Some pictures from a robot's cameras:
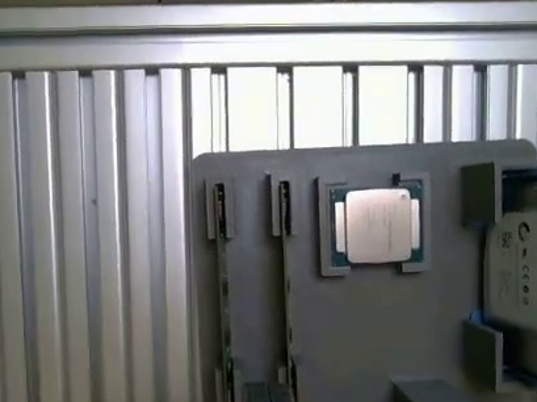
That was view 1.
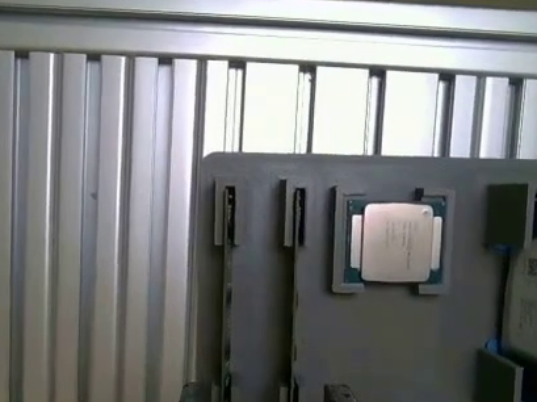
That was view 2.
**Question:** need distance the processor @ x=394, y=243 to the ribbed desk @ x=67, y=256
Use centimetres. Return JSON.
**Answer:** {"value_cm": 18.2}

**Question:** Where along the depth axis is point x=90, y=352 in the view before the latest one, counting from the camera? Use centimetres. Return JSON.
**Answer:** {"value_cm": 30.4}

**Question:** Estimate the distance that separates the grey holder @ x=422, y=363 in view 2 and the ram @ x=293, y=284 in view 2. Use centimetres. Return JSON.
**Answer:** {"value_cm": 8.8}

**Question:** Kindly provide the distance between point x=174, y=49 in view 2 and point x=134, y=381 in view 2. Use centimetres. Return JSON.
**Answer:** {"value_cm": 19.0}

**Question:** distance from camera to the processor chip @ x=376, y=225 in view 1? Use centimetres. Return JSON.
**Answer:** {"value_cm": 30.2}

